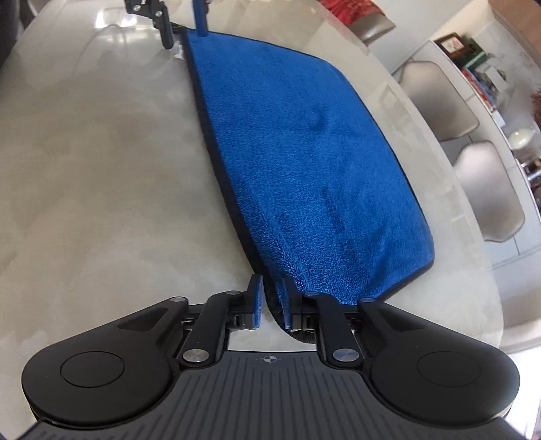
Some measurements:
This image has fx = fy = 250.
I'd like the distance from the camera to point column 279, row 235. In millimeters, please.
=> 181 millimeters
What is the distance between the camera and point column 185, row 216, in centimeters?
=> 15.8 centimeters
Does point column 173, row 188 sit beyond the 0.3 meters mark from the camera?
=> nope
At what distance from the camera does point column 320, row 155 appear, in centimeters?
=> 24.0 centimeters
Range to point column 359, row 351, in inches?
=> 2.3 inches
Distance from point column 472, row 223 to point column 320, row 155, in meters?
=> 0.478 meters
